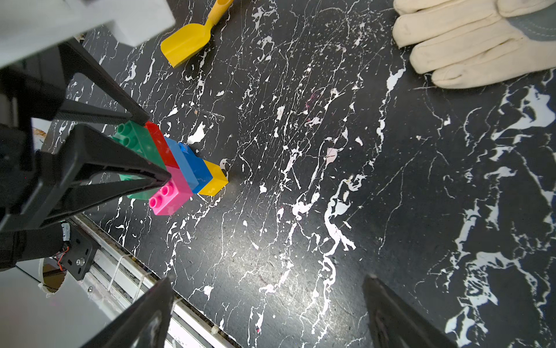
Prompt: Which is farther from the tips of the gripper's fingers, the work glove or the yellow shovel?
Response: the yellow shovel

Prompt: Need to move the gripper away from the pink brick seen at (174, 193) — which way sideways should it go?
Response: right

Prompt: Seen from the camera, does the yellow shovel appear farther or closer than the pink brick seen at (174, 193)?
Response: farther

